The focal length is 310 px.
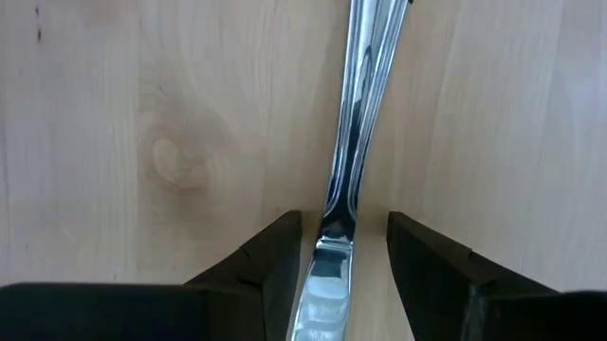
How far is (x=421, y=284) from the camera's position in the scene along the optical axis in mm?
75

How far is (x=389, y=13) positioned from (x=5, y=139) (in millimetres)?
137

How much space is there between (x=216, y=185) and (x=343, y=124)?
49mm

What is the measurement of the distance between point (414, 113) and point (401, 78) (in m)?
0.01

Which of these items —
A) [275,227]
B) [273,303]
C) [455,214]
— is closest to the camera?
[273,303]

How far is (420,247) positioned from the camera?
0.08 metres

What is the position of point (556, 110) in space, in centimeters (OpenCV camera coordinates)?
(8.6, -2.2, 10.5)

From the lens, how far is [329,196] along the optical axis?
10.7 cm

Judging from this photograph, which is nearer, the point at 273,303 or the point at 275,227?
the point at 273,303

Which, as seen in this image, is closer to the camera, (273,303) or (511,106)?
(273,303)

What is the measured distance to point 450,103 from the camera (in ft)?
0.34

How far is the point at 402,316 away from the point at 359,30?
10.4 cm

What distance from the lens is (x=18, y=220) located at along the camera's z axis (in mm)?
109

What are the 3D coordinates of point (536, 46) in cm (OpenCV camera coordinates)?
(7.7, -4.3, 10.2)

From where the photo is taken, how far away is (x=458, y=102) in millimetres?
105

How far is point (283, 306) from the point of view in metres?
0.08

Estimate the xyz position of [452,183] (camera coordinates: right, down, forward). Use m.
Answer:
(0.052, 0.003, 0.109)

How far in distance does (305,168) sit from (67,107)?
0.08m

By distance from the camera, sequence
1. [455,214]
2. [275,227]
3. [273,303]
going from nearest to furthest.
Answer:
[273,303] → [275,227] → [455,214]

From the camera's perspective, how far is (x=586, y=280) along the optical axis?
11.4 cm

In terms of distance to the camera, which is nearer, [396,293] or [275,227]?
[275,227]

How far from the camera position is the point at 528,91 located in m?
0.10
